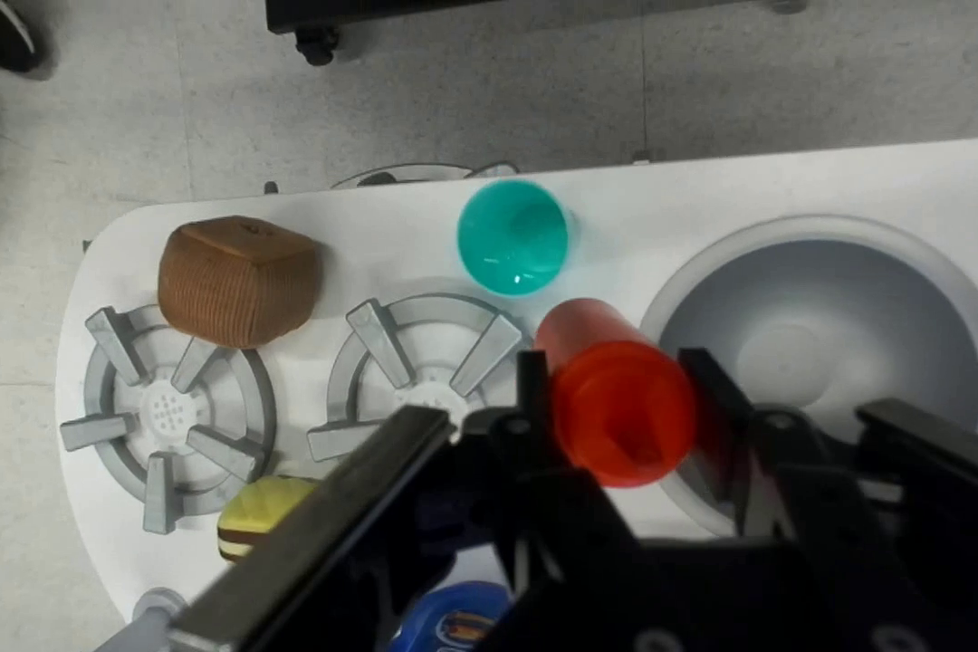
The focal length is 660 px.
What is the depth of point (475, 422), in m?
0.131
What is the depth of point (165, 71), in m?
0.911
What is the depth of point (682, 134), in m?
0.719
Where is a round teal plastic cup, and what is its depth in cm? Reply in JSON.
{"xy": [513, 238], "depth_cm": 28.8}
